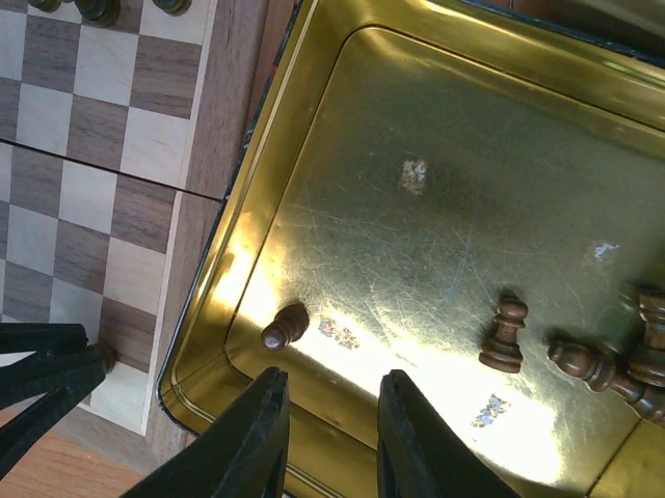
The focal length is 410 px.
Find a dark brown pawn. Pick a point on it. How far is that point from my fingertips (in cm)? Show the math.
Where the fingertips would meet: at (338, 385), depth ~ 9.6 cm
Dark brown pawn: at (500, 353), depth ~ 15.4 cm
Forward = object depth - fingertip depth = 15.4 - 9.6 = 5.8 cm
Right of the fingertips ~ 6.3 cm
Down from the fingertips ~ 0.8 cm
Distance = sqrt(forward**2 + right**2 + down**2) = sqrt(5.8**2 + 6.3**2 + 0.8**2) = 8.6 cm
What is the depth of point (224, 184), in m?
0.166
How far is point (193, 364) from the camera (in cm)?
17.3
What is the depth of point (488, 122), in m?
0.157
